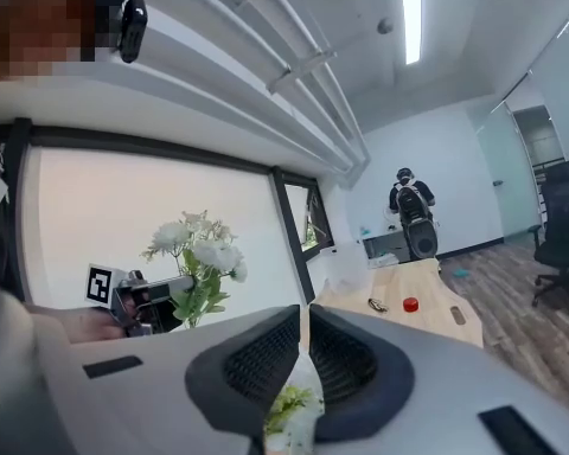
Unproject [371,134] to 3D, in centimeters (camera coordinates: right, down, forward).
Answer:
(148.6, -160.2, 263.0)

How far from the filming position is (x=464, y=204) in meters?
1.96

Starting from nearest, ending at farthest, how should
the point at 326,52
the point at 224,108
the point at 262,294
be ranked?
1. the point at 326,52
2. the point at 224,108
3. the point at 262,294

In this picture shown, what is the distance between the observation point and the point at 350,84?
88.69 inches

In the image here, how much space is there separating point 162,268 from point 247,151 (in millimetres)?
882

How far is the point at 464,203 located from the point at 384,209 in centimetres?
129.7

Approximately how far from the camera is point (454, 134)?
1.88 m

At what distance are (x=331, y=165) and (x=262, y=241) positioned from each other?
1.62 meters

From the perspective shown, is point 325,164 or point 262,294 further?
point 325,164

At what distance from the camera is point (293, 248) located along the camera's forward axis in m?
1.57

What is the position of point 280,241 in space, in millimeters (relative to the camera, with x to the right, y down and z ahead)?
(-36, 118, 1541)

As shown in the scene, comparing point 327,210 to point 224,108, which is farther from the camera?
point 327,210

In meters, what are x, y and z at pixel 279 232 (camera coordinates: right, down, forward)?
(-0.047, 0.047, 1.556)

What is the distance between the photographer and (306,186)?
2154mm

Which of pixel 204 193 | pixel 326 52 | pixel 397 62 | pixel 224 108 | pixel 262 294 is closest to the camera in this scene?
pixel 326 52

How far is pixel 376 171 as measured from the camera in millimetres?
2663

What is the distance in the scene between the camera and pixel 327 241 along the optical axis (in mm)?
2203

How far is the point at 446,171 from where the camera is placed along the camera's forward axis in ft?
6.75

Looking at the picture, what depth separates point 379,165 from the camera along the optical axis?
8.594 ft

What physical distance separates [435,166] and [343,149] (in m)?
1.62

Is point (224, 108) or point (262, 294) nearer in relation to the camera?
point (224, 108)

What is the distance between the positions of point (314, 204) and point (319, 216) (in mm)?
167

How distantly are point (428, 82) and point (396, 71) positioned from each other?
65.7 centimetres
